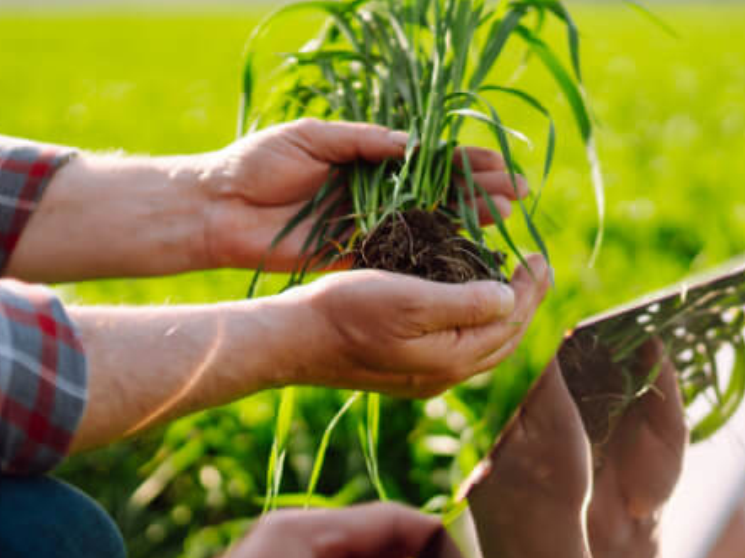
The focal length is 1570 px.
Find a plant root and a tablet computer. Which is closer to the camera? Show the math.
Plant root: at (427, 250), depth ~ 79.7 cm
Tablet computer: at (639, 454), depth ~ 67.6 cm
Depths: 67.6 < 79.7
Closer to the camera: tablet computer
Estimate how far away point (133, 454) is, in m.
1.118
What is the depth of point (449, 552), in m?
0.618
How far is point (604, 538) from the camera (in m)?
0.650
